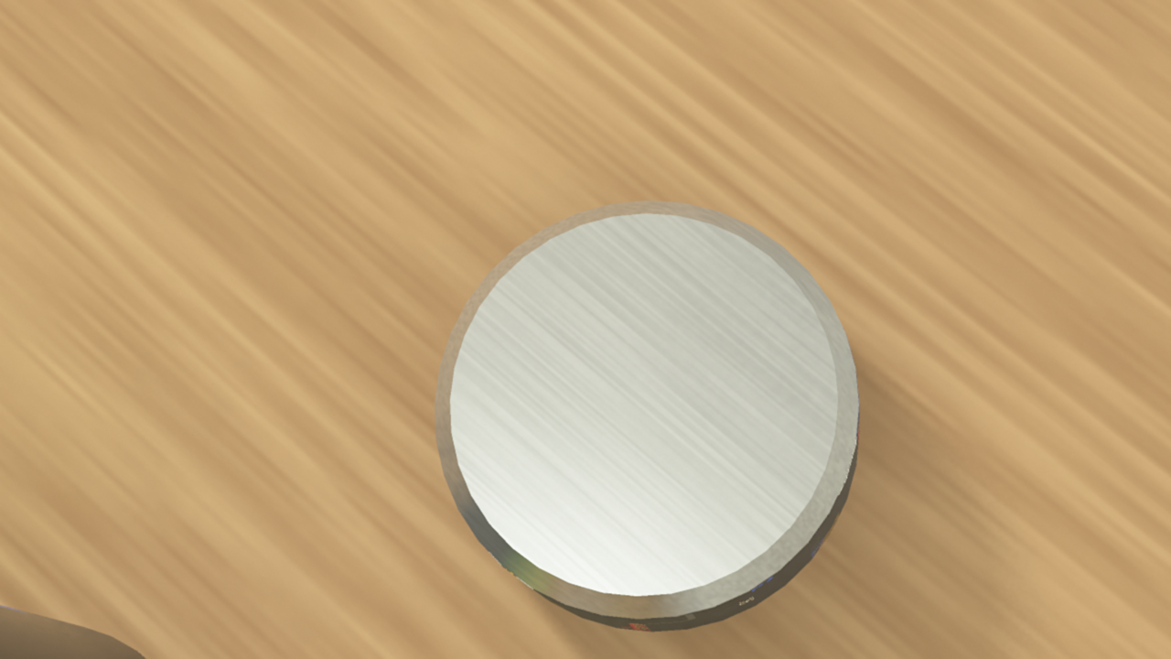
Find the depth of the can at [649, 415].
Answer: 40 centimetres
How far into the scene is the surface at [12, 594], counting from the camera?
Answer: 45 centimetres
Estimate how far from the lens the surface at [807, 448] is.
Answer: 40 centimetres
What's the distance to the surface at [453, 347] from the camera position?
Answer: 41 centimetres
Which is nearer to the camera, would you say: the surface at [31, 282] or the surface at [820, 519]?
Answer: The surface at [820, 519]
Quick one: the surface at [256, 159] or the surface at [660, 448], which is farther out from the camera?
Answer: The surface at [256, 159]
